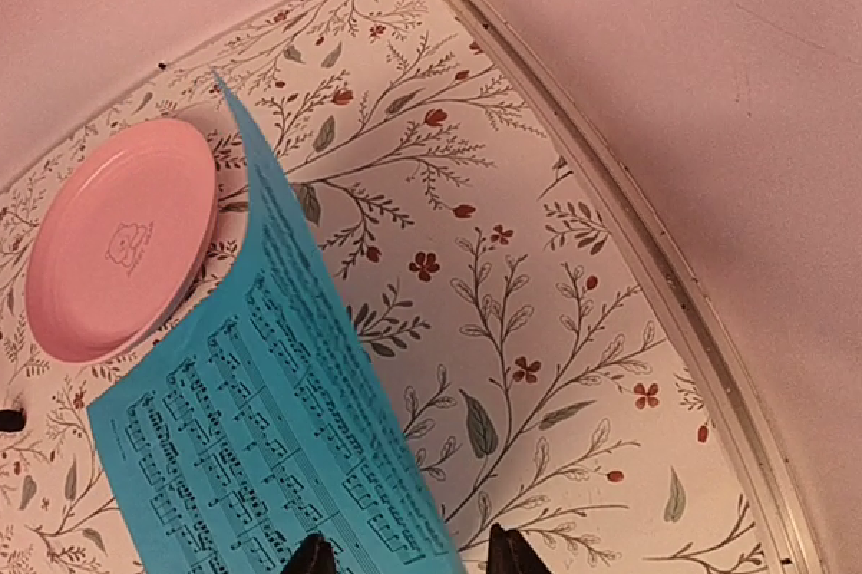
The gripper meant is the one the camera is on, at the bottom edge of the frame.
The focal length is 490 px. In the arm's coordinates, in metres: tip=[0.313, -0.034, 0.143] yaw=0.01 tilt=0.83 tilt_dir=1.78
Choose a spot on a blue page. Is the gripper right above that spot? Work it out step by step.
Blue page: at (251, 436)
Where the gripper would land: (473, 513)
Error right in the image: about -0.120 m
Error up in the image: about 0.040 m
Image right, in the arm's axes = (cos(yaw), sin(yaw)) = (cos(0.01), sin(0.01)) = (1.000, 0.010)
Image up, in the arm's axes = (-sin(yaw), cos(yaw)) = (-0.010, 1.000)
Move = error right * image right + error up * image up = -0.120 * (1.000, 0.010) + 0.040 * (-0.010, 1.000) = (-0.120, 0.039) m
Target = tip + move = (0.313, -0.034) + (-0.120, 0.039) = (0.193, 0.005) m
Distance to move = sqrt((-0.120)^2 + 0.039^2) = 0.126 m
Lined up (within 0.02 m)? 0.126 >= 0.02, so no
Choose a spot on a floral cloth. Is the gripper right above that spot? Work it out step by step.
Floral cloth: at (554, 421)
Where the gripper would land: (473, 513)
Error right in the image: about 0.041 m
Error up in the image: about 0.042 m
Image right, in the arm's axes = (cos(yaw), sin(yaw)) = (cos(0.01), sin(0.01)) = (1.000, 0.010)
Image up, in the arm's axes = (-sin(yaw), cos(yaw)) = (-0.010, 1.000)
Move = error right * image right + error up * image up = 0.041 * (1.000, 0.010) + 0.042 * (-0.010, 1.000) = (0.041, 0.042) m
Target = tip + move = (0.313, -0.034) + (0.041, 0.042) = (0.354, 0.008) m
Distance to move = sqrt(0.041^2 + 0.042^2) = 0.059 m
Lined up (within 0.02 m)? 0.059 >= 0.02, so no
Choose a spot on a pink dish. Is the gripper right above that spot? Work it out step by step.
Pink dish: at (126, 227)
Where the gripper would land: (473, 513)
Error right in the image: about -0.244 m
Error up in the image: about 0.192 m
Image right, in the arm's axes = (cos(yaw), sin(yaw)) = (cos(0.01), sin(0.01)) = (1.000, 0.010)
Image up, in the arm's axes = (-sin(yaw), cos(yaw)) = (-0.010, 1.000)
Move = error right * image right + error up * image up = -0.244 * (1.000, 0.010) + 0.192 * (-0.010, 1.000) = (-0.246, 0.190) m
Target = tip + move = (0.313, -0.034) + (-0.246, 0.190) = (0.067, 0.156) m
Distance to move = sqrt((-0.246)^2 + 0.190^2) = 0.311 m
Lined up (within 0.02 m)? 0.311 >= 0.02, so no
